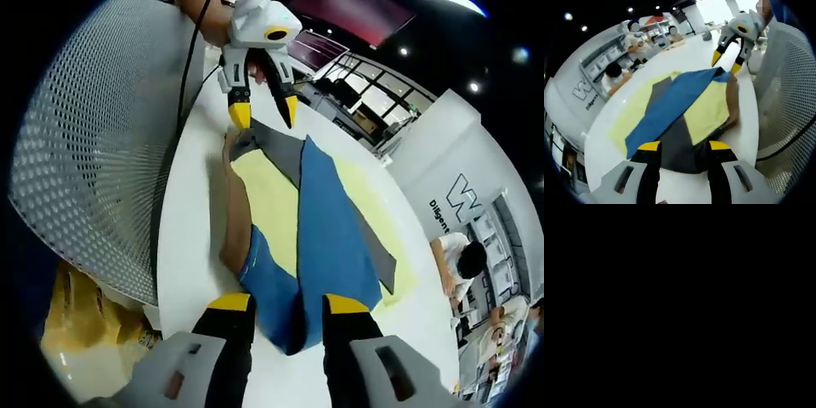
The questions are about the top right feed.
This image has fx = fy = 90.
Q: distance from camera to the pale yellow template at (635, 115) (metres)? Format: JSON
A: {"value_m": 0.288}
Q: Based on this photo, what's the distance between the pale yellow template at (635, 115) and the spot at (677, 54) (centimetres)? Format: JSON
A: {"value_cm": 61.3}
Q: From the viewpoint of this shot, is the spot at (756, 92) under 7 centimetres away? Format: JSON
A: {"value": false}
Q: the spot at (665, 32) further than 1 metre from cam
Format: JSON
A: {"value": true}
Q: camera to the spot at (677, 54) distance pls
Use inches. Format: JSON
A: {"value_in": 26.9}
